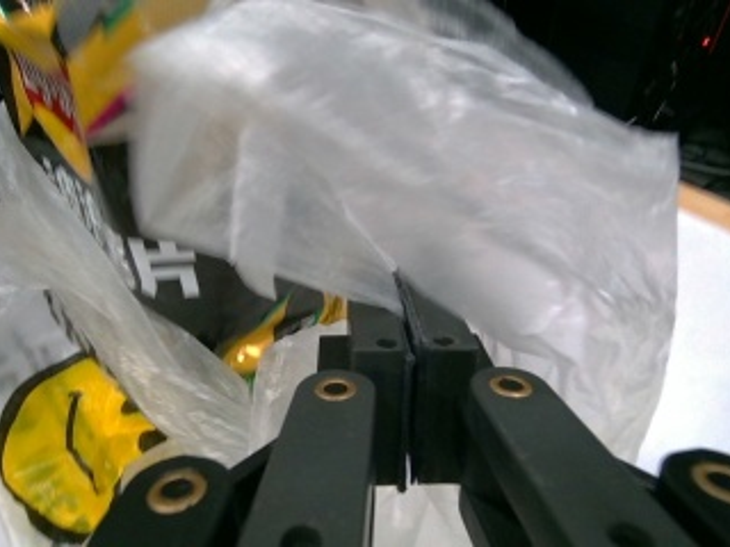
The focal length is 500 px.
If I drew a straight line from point [680, 370] to point [28, 338], how long would it be? A rough figure will do. Reply in plain English. Measured in 3D, the distance from point [680, 370] to point [28, 338] is 33 cm.
Is it the case that point [680, 370] is closer to the camera than point [174, 336]? no
Point [174, 343] — depth? A rough figure will do. Reply in plain English. In camera coordinates, point [174, 343] has a depth of 17 cm.
What's the camera's distance to point [696, 92]? A rough figure will do. Reply in plain English. Looking through the camera, point [696, 92] is about 167 cm away.
How much distance separates the camera from point [359, 479]? A rough figure will do. Reply in plain English. From the viewpoint of this photo, point [359, 479] is 5 cm away.
point [28, 338] further from lens than point [204, 431] yes
